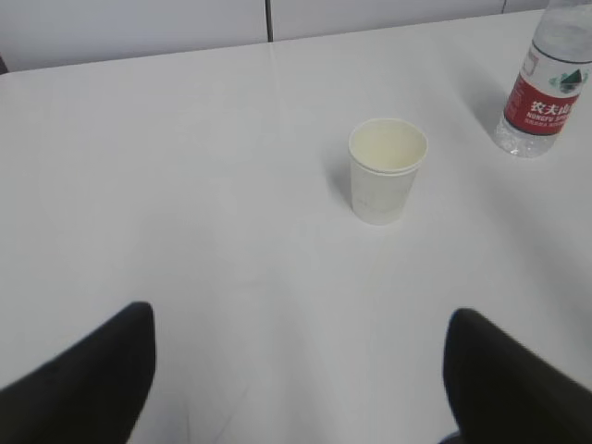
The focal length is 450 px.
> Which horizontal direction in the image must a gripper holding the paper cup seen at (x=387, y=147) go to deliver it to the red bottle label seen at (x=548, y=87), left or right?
right
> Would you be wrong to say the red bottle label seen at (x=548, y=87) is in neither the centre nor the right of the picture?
yes
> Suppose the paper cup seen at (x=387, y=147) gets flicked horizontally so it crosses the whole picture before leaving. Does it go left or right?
left
